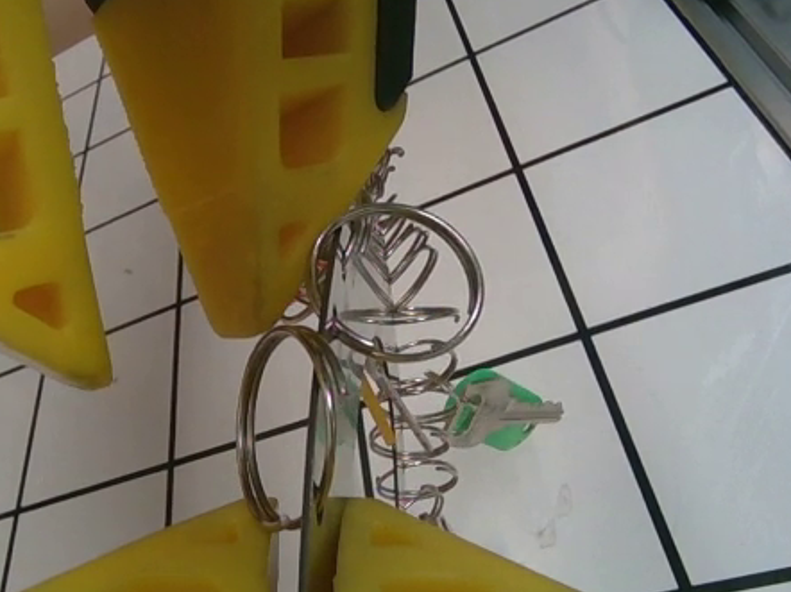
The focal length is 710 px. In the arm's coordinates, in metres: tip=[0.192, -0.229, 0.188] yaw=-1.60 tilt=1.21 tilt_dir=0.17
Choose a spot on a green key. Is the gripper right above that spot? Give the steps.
Green key: at (496, 415)
Where the gripper would land: below the image
Gap right in the image ≈ -0.003 m
Gap up in the image ≈ 0.093 m
Image right, in the arm's axes = (cos(yaw), sin(yaw)) = (cos(-1.60), sin(-1.60)) = (-0.029, -1.000)
Image up, in the arm's axes = (-sin(yaw), cos(yaw)) = (1.000, -0.029)
Move = gap right * image right + gap up * image up = -0.003 * (-0.029, -1.000) + 0.093 * (1.000, -0.029) = (0.093, 0.000) m
Target = tip + move = (0.192, -0.229) + (0.093, 0.000) = (0.285, -0.229) m
Length of the move = sqrt(0.093^2 + 0.000^2) = 0.093 m
Lined up (within 0.02 m)? 0.093 >= 0.02, so no
